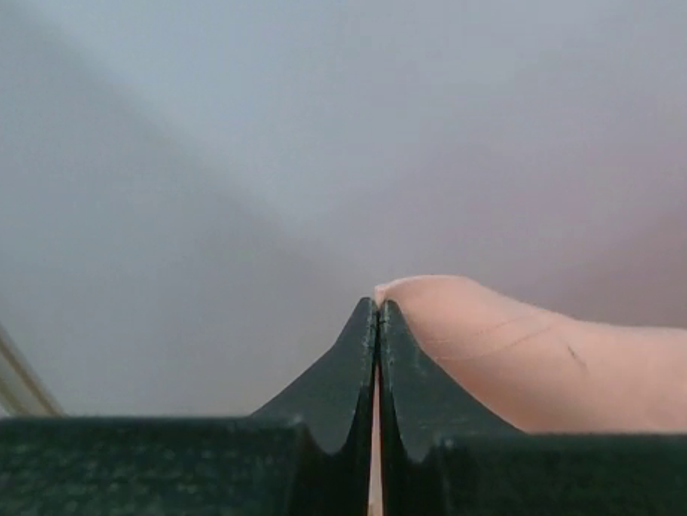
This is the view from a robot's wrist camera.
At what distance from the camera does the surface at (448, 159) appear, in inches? 18.7
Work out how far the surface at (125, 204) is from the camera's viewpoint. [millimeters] 498
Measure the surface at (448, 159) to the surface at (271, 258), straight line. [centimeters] 18.2
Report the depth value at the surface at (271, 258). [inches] 21.0
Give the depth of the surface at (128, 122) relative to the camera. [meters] 0.453
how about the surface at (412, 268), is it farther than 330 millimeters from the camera yes
